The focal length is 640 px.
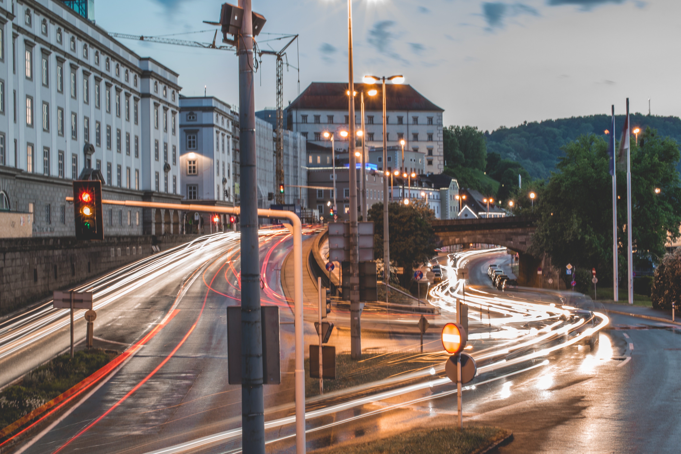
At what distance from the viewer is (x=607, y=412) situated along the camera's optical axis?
15.4 metres

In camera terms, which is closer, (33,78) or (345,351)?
(345,351)

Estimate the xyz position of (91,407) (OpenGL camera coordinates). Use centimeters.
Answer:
(-684, -495, -1756)

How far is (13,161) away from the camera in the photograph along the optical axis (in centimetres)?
5097

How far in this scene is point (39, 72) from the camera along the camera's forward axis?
54.8 m

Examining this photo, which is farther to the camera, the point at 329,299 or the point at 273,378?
the point at 329,299

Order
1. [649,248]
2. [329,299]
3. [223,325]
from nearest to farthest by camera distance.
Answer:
[329,299], [223,325], [649,248]

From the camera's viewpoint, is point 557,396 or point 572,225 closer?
point 557,396

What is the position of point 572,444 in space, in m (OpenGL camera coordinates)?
(4.67, -4.38, -12.84)

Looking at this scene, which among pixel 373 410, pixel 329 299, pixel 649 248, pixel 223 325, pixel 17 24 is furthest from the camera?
pixel 649 248

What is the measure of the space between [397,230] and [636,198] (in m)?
24.6

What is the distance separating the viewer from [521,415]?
15320 millimetres

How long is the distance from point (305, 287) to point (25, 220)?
64.9ft

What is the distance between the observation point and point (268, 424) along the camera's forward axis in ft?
48.5

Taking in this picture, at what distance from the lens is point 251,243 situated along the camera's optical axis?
811cm

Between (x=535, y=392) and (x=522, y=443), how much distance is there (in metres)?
5.16

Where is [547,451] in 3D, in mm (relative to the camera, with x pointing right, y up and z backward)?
(4044, -4386, -12477)

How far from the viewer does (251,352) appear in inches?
314

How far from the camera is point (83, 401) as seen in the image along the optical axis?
18312mm

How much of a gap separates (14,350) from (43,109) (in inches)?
1395

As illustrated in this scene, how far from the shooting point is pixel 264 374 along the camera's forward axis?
8109mm

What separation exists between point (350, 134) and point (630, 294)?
34579 millimetres

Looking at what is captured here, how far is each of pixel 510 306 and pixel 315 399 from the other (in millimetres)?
33778
